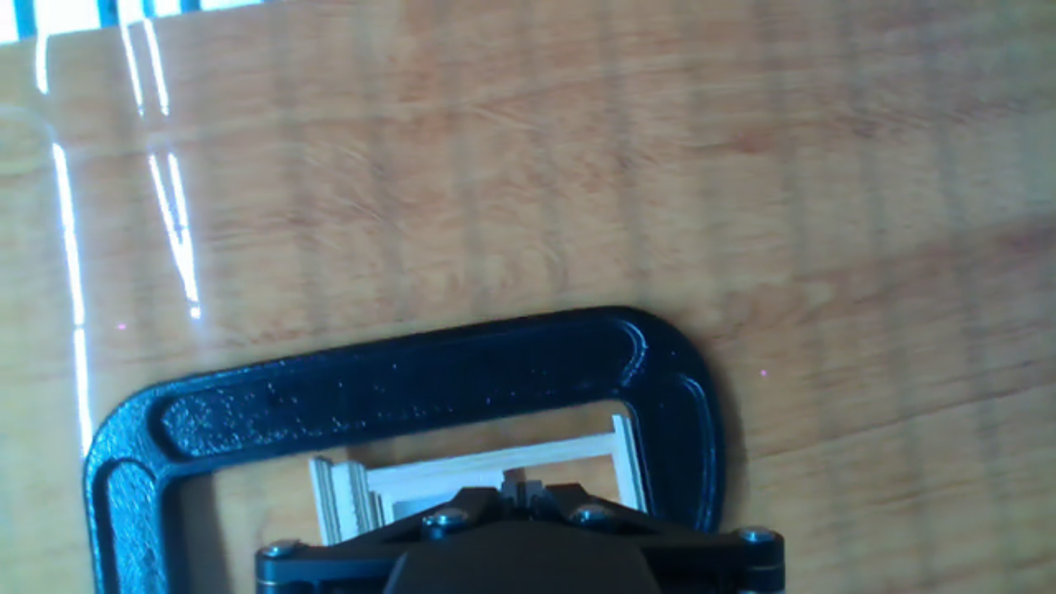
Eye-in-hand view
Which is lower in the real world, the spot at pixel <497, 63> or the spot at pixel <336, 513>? spot at pixel <497, 63>
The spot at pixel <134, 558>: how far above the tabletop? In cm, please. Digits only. 1.6
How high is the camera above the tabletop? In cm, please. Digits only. 36.9
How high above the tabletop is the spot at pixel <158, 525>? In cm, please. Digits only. 1.6
